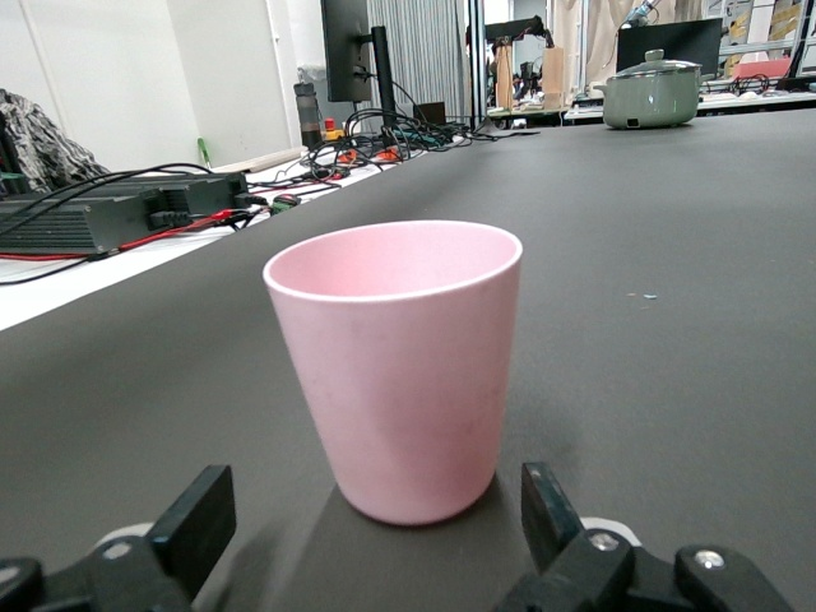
**Question:** Please find the distance between the pink cup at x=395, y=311 and the gripper's fingertips.
**Answer:** 3.2 inches.

